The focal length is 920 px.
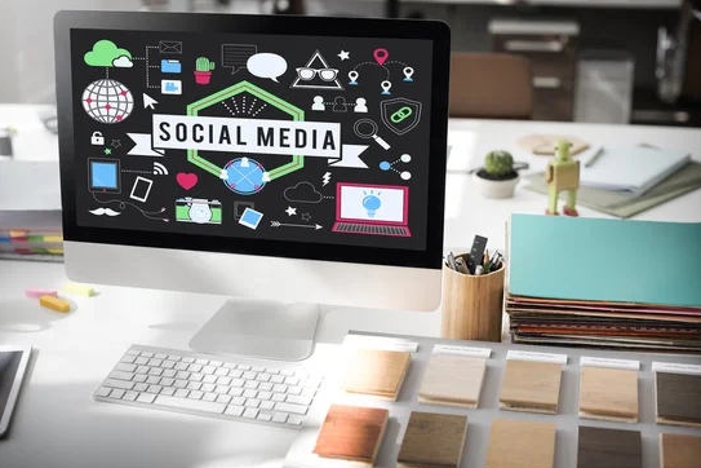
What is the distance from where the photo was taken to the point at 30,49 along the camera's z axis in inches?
141

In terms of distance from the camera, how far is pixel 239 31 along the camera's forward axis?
1.31m

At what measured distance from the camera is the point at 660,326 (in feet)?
4.33

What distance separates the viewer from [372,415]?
1.16 metres

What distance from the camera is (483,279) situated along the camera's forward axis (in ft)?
4.46

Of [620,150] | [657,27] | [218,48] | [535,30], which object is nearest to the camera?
[218,48]

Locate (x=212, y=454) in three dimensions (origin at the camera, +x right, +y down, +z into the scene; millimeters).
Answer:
(-176, 281, 1181)

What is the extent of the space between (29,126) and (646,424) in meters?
1.85

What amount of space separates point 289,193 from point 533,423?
48 centimetres

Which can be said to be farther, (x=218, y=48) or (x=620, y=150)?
(x=620, y=150)

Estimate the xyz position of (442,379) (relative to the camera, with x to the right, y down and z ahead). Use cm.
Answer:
(12, 20, 124)

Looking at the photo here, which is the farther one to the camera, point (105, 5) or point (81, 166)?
point (105, 5)

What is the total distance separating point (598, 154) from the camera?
2.19 meters

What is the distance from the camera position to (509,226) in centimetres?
157

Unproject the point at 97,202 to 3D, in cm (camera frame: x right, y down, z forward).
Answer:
(-39, -5, 141)

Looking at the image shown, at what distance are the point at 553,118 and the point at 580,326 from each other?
348cm

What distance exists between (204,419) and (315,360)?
208mm

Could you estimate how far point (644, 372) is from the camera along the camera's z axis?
1.25 m

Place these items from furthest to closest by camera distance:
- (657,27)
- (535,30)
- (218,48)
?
(657,27), (535,30), (218,48)

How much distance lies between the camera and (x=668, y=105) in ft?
17.8

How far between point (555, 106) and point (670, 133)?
227 cm

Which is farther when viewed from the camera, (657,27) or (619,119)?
(657,27)

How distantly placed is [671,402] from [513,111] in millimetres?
1632
